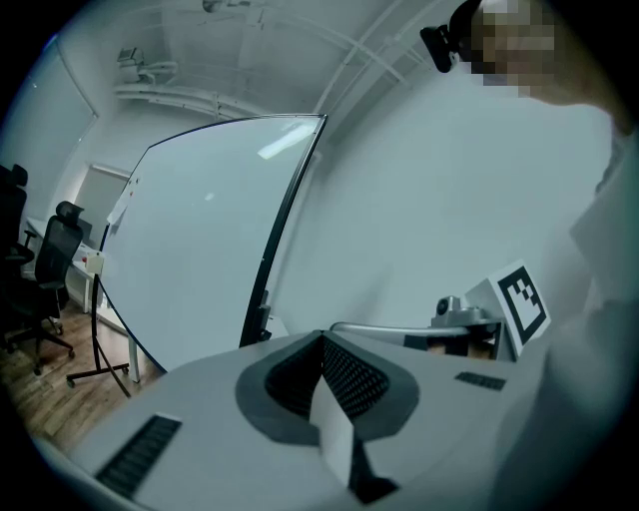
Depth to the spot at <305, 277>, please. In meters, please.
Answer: about 1.478 meters
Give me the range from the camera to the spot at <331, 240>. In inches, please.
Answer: about 49.9 inches
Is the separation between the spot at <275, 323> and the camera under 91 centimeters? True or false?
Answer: false
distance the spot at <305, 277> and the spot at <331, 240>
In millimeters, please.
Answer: about 484 millimeters
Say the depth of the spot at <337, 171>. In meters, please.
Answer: about 1.646 meters
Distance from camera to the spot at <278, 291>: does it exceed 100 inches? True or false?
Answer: false
